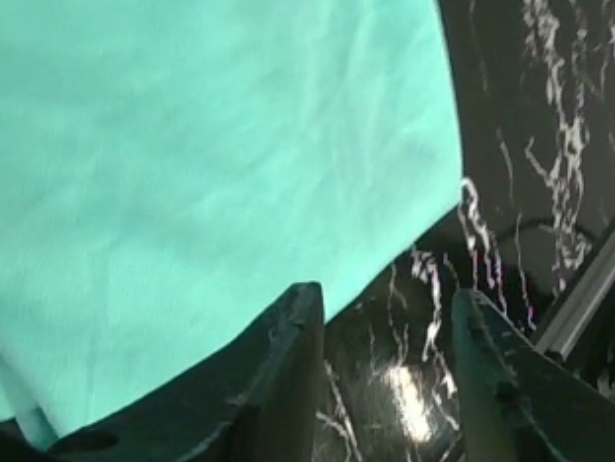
Q1. How far off is point column 75, row 168 from whoever took this picture (millimeters)? Roughly is fine. Leave out the unit.
A1. 213

Q2. How far off is point column 499, row 263 from whoever took this picture (millimeters)? Roughly is fine. Leave out the unit.
A2. 455

Q3. How far off is point column 614, row 399 from whoever took this picture (millimeters)? Roughly is fine. Leave out the unit.
A3. 575

